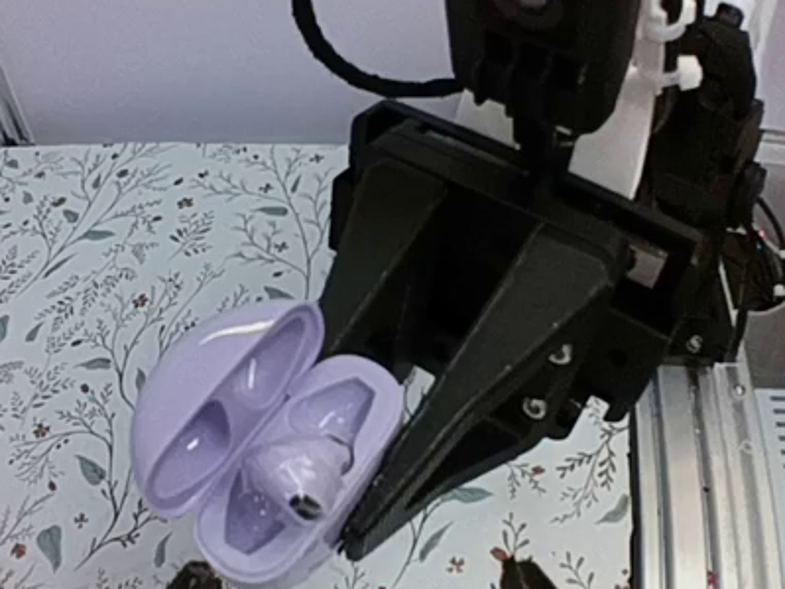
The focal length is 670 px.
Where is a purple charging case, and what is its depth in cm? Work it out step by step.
Position in the image: (242, 387)
Endpoints: (169, 349), (347, 513)
Size in the image = √((347 - 169)² + (513 - 349)²) = 242 px
Real size ≈ 4.1 cm
Depth = focal length × real size / size in the image = 670 × 4.1 / 242 = 11.4 cm
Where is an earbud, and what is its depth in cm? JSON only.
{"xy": [296, 471], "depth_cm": 10.6}
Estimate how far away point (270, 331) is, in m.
0.12
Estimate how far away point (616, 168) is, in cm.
15.9
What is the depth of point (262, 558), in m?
0.10
